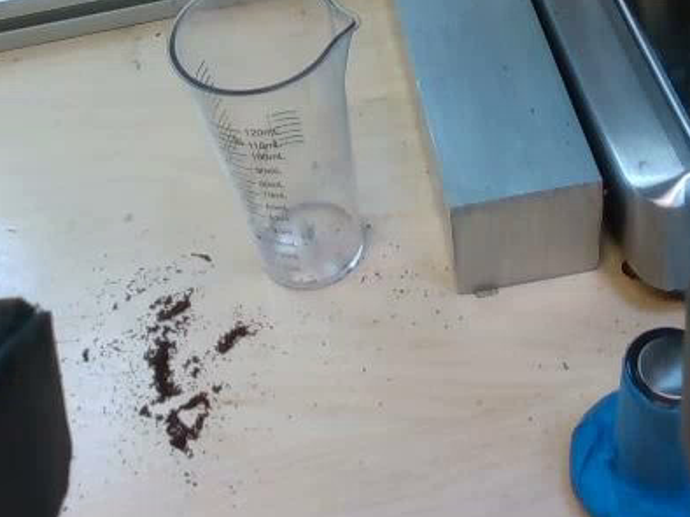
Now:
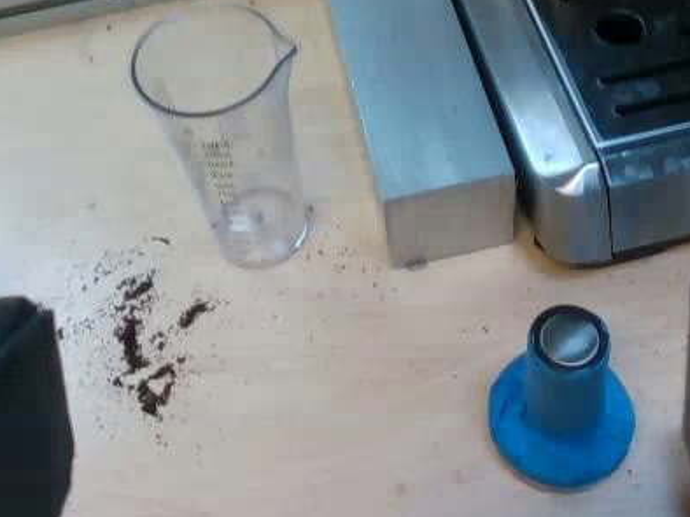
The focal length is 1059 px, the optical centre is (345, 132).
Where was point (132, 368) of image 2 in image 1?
[161, 397]
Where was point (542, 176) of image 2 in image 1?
[634, 185]
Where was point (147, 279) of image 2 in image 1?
[184, 298]
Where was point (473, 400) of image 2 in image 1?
[551, 447]
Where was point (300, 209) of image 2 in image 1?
[356, 226]
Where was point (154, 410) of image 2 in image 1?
[184, 445]
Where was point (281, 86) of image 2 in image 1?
[336, 67]
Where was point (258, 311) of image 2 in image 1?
[305, 336]
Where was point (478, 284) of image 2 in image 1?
[558, 314]
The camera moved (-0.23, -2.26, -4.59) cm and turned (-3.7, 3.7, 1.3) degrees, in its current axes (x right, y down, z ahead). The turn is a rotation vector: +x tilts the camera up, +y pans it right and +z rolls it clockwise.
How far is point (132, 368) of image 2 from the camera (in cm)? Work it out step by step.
Same point in image 1: (161, 397)
Lens distortion: small
Corrected for the turn = (161, 397) rotated by (3.7, -3.7, -1.3) degrees = (98, 333)
Parallax in y = 333 - 368 = -35 px
Pixels from centre = 333 - 132 = 201 px
Depth = (focal length × move down - pixels from centre × move ahead) / parallax = (1059 × (-2.26) - 201 × (-4.59)) / (-35) = (-2393.34 - (-922.59)) / (-35) = -1470.75 / (-35) = 42.0 cm
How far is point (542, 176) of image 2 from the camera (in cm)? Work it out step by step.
Same point in image 1: (634, 185)
Lens distortion: small
Corrected for the turn = (634, 185) rotated by (3.7, -3.7, -1.3) degrees = (562, 111)
Parallax in y = 111 - 176 = -65 px
Pixels from centre = 111 - 132 = -21 px
Depth = (focal length × move down - pixels from centre × move ahead) / parallax = (1059 × (-2.26) - (-21) × (-4.59)) / (-65) = (-2393.34 - 96.39) / (-65) = -2489.73 / (-65) = 38.3 cm
